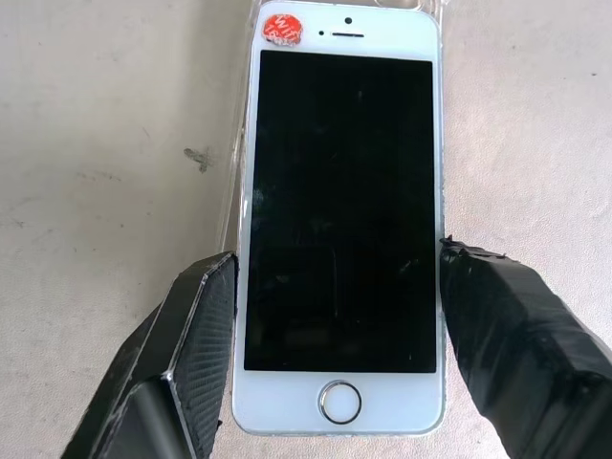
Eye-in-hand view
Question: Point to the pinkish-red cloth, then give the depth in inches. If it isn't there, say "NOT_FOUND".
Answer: NOT_FOUND

Question: Is a white smartphone in the frame? Reply YES or NO.
Answer: YES

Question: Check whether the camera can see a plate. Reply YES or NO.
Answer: NO

